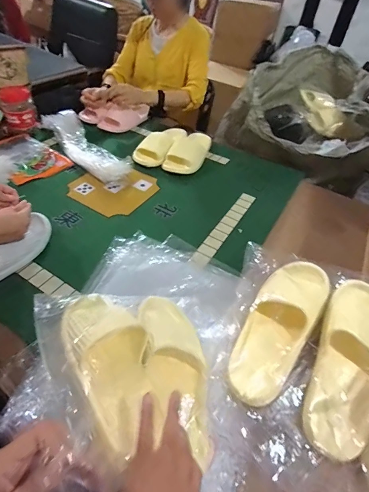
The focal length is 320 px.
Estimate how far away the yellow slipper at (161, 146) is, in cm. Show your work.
Edges: (175, 128), (142, 166)
Physical size across the line of sight ≈ 16.8 cm
Apparent size = sqrt((175 - 142)^2 + (166 - 128)^2) = 50 px
Distance from the camera = focal length * physical size / apparent size = 320 * 16.8 / 50 = 107.5 cm
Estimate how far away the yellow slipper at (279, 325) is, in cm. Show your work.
Edges: (313, 263), (240, 401)
Physical size across the line of sight ≈ 26.1 cm
Apparent size = sqrt((313 - 240)^2 + (401 - 263)^2) = 156 px
Distance from the camera = focal length * physical size / apparent size = 320 * 26.1 / 156 = 53.5 cm
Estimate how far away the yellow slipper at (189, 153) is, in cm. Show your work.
Edges: (198, 132), (177, 174)
Physical size across the line of sight ≈ 15.6 cm
Apparent size = sqrt((198 - 177)^2 + (174 - 132)^2) = 47 px
Distance from the camera = focal length * physical size / apparent size = 320 * 15.6 / 47 = 106.2 cm
